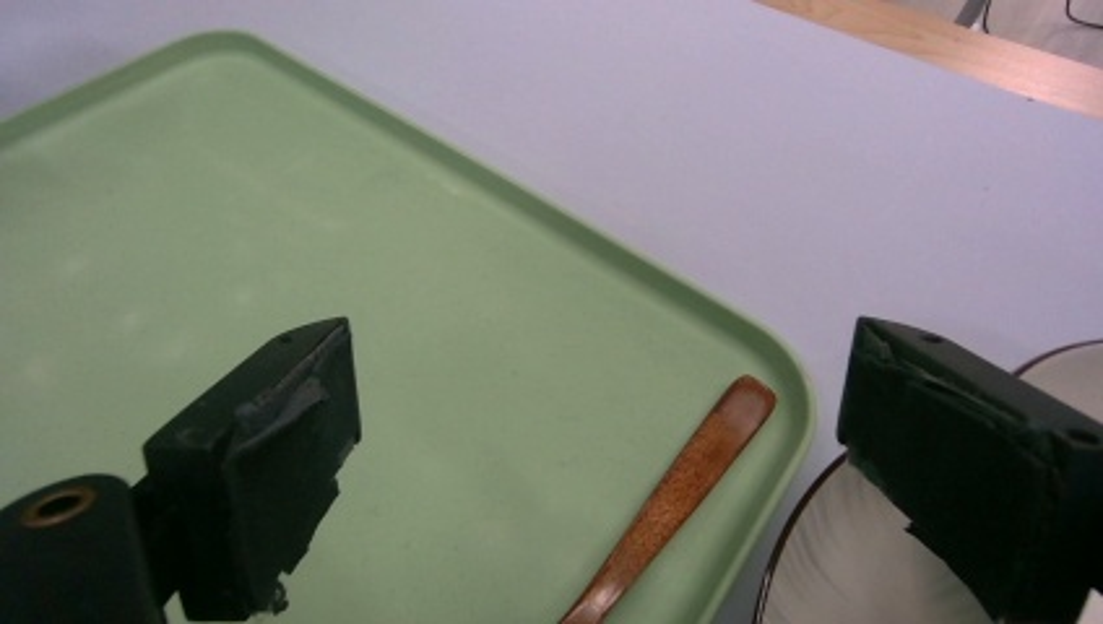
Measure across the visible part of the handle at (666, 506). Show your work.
True size ~ 1.3 cm
Endpoints: (651, 494), (685, 521)
Size in the image = sqrt((685 - 651)**2 + (521 - 494)**2) = 43 px
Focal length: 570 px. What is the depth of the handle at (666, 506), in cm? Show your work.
Distance = focal length * true size / size in the image = 570 * 1.3 / 43 = 17.2 cm
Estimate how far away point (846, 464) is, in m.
0.158
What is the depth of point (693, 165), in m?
0.272
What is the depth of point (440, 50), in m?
0.330
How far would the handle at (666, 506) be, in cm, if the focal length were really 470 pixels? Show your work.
Distance = focal length * true size / size in the image = 470 * 1.3 / 43 = 14.2 cm
